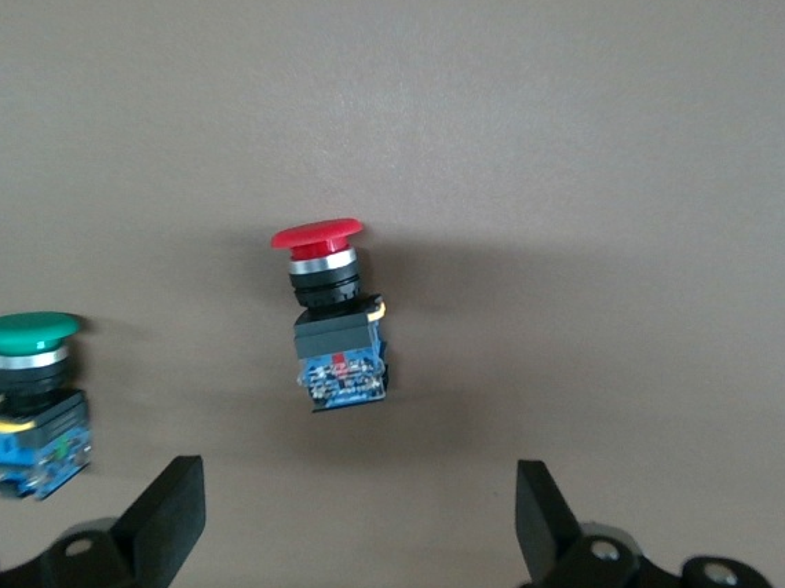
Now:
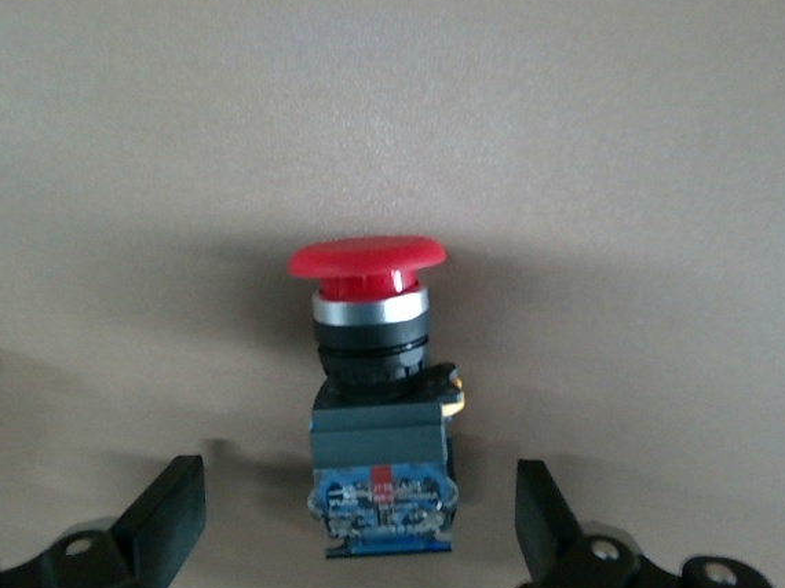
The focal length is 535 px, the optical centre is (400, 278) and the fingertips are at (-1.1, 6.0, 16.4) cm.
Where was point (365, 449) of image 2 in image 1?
[327, 344]
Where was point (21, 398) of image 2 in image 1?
[118, 348]
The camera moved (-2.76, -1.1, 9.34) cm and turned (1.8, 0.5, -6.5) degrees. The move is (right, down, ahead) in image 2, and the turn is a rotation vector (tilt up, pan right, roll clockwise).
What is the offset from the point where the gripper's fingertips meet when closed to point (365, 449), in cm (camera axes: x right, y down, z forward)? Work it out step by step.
Match in image 1: (327, 344)
Lens distortion: small
With the camera's turn undone = (327, 344) rotated by (-1.8, -0.5, 6.5) degrees = (314, 352)
Disparity in y = 352 - 449 = -97 px
Pixels from centre = 352 - 278 = 74 px
Depth = (focal length · move down - pixels from centre · move ahead) / disparity = (535 · (-1.1) - 74 · 9.34) / (-97) = (-588.5 - 691.16) / (-97) = -1279.66 / (-97) = 13.2 cm
Right of the camera = (x - centre x) · depth / focal length = (365 - 400) · 13.2 / 535 = -0.9 cm
Down from the camera = (y - centre y) · depth / focal length = (449 - 278) · 13.2 / 535 = 4.2 cm
Offset = (right, down, depth) - fingertips = (-0.9, 4.2, 13.2) - (-1.1, 6.0, 16.4) = (0.2, -1.8, -3.2) cm
Would closing now pinch that exact spot? no
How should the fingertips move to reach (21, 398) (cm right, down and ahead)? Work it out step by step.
Match in image 1: (118, 348)
Lens distortion: small
With the camera's turn undone = (118, 348) rotated by (-1.8, -0.5, 6.5) degrees = (104, 333)
Disparity in x = 104 - 21 = 83 px
Pixels from centre = 104 - 400 = -296 px
Depth = (focal length · move right - pixels from centre · move ahead) / disparity = (535 · (-2.76) - (-296) · 9.34) / 83 = (-1476.6 - (-2764.64)) / 83 = 1288.04 / 83 = 15.5 cm
Right of the camera ≈ -11.2 cm
Down from the camera ≈ 3.5 cm
Offset = (right, down, depth) - fingertips = (-11.2, 3.5, 15.5) - (-1.1, 6.0, 16.4) = (-10.1, -2.5, -0.9) cm
Would closing now pinch that exact spot? no
